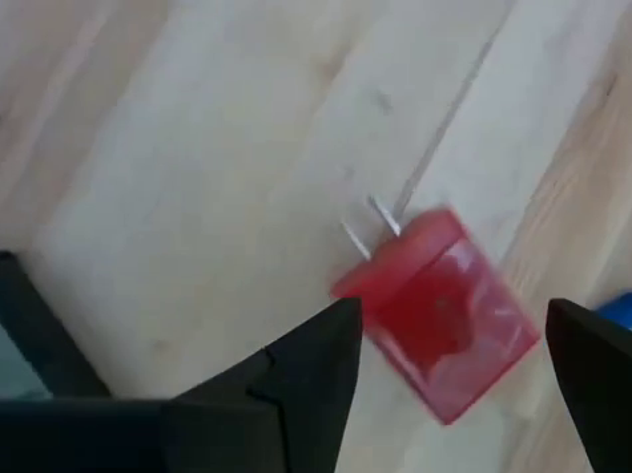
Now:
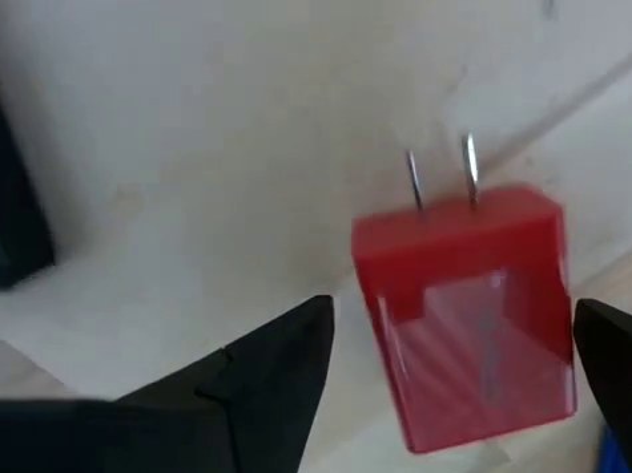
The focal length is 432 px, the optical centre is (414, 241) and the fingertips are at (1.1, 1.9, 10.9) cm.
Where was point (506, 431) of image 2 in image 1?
[498, 376]
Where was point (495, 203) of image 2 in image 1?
[412, 228]
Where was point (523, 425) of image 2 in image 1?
[507, 366]
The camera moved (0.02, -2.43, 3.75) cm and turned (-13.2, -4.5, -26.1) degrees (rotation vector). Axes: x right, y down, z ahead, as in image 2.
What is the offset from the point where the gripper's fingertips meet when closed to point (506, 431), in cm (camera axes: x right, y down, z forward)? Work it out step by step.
Match in image 1: (498, 376)
Lens distortion: small
Corrected for the turn = (498, 376) rotated by (13.2, 4.5, 26.1) degrees = (483, 306)
Parallax in y = 306 - 431 = -125 px
Pixels from centre = 306 - 241 = 65 px
Depth = (focal length * move down - pixels from centre * move ahead) / parallax = (432 * (-2.43) - 65 * 3.75) / (-125) = (-1049.76 - 243.75) / (-125) = -1293.51 / (-125) = 10.3 cm
Right of the camera = (x - centre x) * depth / focal length = (506 - 414) * 10.3 / 432 = 2.2 cm
Down from the camera = (y - centre y) * depth / focal length = (431 - 241) * 10.3 / 432 = 4.5 cm
Offset = (right, down, depth) - fingertips = (2.2, 4.5, 10.3) - (1.1, 1.9, 10.9) = (1.1, 2.6, -0.6) cm
Between the fingers? no
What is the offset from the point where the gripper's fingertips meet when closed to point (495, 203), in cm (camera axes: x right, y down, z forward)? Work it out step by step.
Match in image 1: (412, 228)
Lens distortion: small
Corrected for the turn = (412, 228) rotated by (13.2, 4.5, 26.1) degrees = (475, 137)
Parallax in y = 137 - 203 = -66 px
Pixels from centre = 137 - 241 = -104 px
Depth = (focal length * move down - pixels from centre * move ahead) / parallax = (432 * (-2.43) - (-104) * 3.75) / (-66) = (-1049.76 - (-390)) / (-66) = -659.76 / (-66) = 10.0 cm
Right of the camera = (x - centre x) * depth / focal length = (495 - 414) * 10.0 / 432 = 1.9 cm
Down from the camera = (y - centre y) * depth / focal length = (203 - 241) * 10.0 / 432 = -0.9 cm
Offset = (right, down, depth) - fingertips = (1.9, -0.9, 10.0) - (1.1, 1.9, 10.9) = (0.8, -2.8, -0.9) cm
Between the fingers? no
